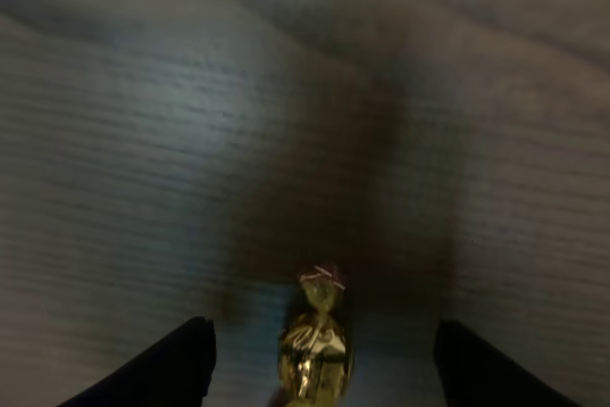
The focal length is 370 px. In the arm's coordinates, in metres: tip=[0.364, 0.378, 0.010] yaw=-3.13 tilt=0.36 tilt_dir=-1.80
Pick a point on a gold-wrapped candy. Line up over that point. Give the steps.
Gold-wrapped candy: at (315, 351)
Spot straight below the gripper: (332, 294)
Gap right in the picture ≈ -0.005 m
Gap up in the picture ≈ -0.012 m
Picture right, in the arm's axes = (cos(yaw), sin(yaw)) = (cos(-3.13), sin(-3.13)) = (-1.000, -0.012)
Picture up, in the arm's axes = (-sin(yaw), cos(yaw)) = (0.012, -1.000)
Move = gap right × picture right + gap up × picture up = -0.005 × (-1.000, -0.012) + (-0.012) × (0.012, -1.000) = (0.005, 0.012) m
New position = tip + move = (0.364, 0.378) + (0.005, 0.012) = (0.369, 0.390) m
Distance to move = √(0.005² + 0.012²) = 0.013 m
Lined up already (within 0.02 m)? 0.013 < 0.02, so yes
